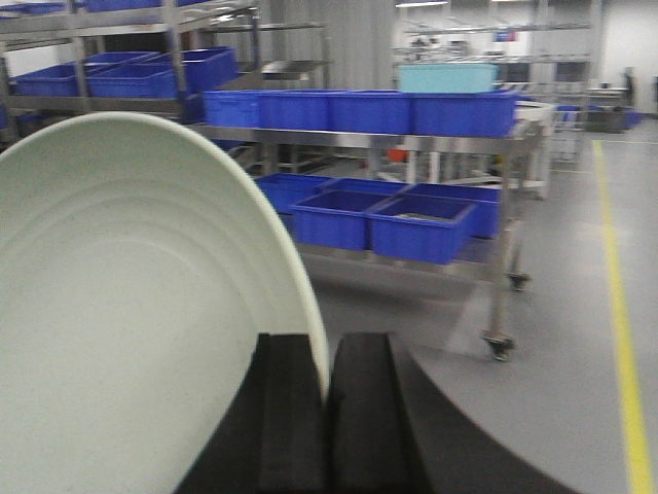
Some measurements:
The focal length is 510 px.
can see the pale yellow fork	no
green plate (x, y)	x=134, y=309
